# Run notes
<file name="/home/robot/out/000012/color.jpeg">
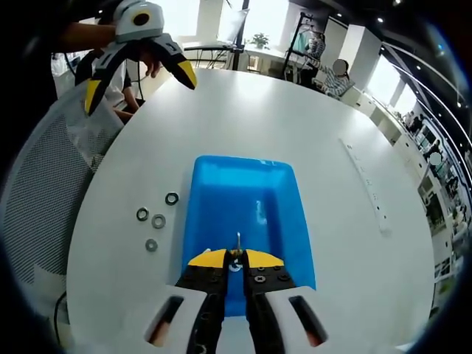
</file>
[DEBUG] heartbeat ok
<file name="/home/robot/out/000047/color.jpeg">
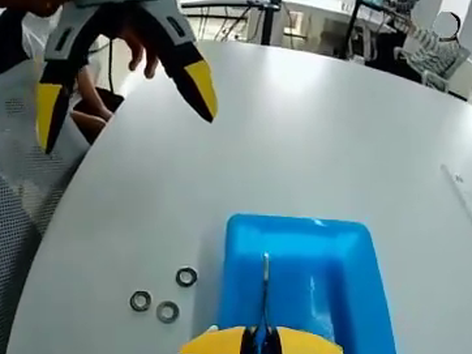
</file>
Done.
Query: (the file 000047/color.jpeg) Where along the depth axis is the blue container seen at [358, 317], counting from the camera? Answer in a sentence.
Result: The distance from the camera to the blue container seen at [358, 317] is 191 mm.
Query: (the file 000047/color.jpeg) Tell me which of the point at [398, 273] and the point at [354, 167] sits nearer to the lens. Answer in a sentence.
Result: Between the point at [398, 273] and the point at [354, 167], the one closer to the camera is the point at [398, 273].
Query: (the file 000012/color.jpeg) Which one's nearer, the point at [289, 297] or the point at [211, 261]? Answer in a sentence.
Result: Of the point at [289, 297] and the point at [211, 261], nearest the camera position is the point at [289, 297].
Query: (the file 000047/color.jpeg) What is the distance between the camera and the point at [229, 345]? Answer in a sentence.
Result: Along the camera's viewing axis, the point at [229, 345] is 87 mm out.
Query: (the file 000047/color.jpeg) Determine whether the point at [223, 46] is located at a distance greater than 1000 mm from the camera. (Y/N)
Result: N
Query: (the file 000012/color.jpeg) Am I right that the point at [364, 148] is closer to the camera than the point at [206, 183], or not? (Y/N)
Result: N
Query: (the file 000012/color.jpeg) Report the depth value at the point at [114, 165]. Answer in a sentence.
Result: The point at [114, 165] has a depth from the camera of 213 mm.
